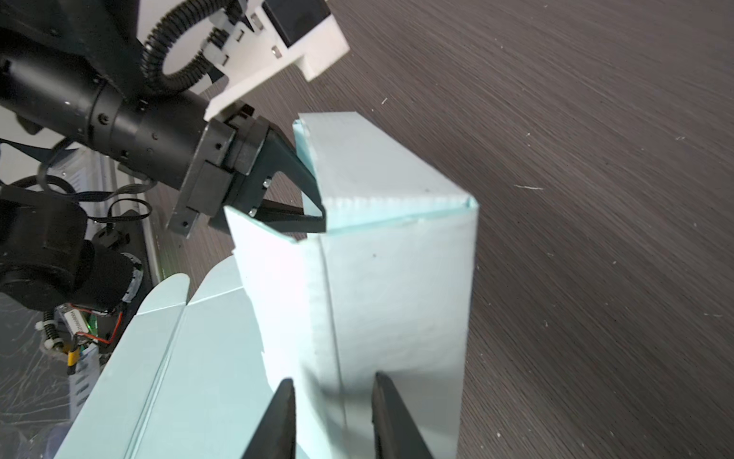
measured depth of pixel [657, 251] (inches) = 10.5
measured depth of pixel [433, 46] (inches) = 16.0
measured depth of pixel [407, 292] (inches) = 3.4
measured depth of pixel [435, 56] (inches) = 15.7
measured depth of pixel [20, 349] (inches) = 14.4
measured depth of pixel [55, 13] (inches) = 4.6
